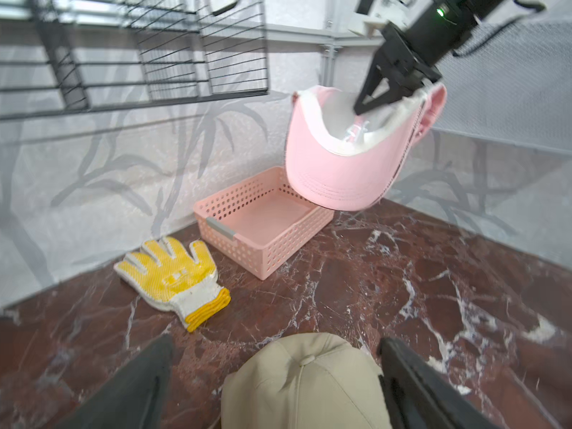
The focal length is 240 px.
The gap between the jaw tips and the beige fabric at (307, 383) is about 138 mm.
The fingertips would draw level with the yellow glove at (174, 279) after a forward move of 275 mm.
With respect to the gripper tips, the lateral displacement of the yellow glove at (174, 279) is 180 mm left.
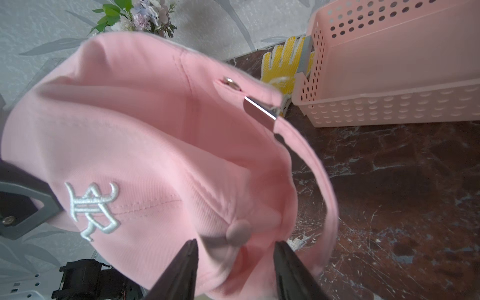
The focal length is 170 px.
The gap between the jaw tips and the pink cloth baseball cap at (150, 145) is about 77 mm.
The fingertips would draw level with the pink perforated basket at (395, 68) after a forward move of 241 mm.
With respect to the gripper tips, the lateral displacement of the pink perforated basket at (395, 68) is 260 mm right.
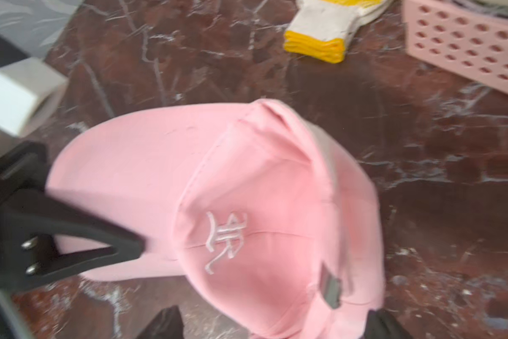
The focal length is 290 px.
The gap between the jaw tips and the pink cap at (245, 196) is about 117 mm.
